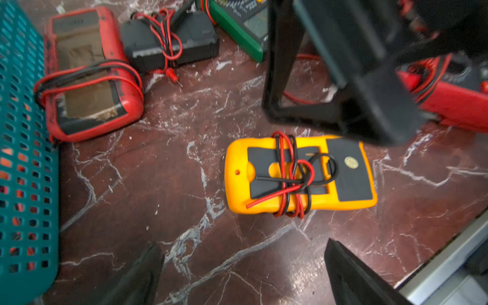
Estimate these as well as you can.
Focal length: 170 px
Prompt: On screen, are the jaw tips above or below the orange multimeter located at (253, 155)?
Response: Below.

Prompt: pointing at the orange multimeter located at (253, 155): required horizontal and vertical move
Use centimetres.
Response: 0.9 centimeters to the right and 1.5 centimeters up.

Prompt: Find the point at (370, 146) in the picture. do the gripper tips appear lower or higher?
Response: Lower.

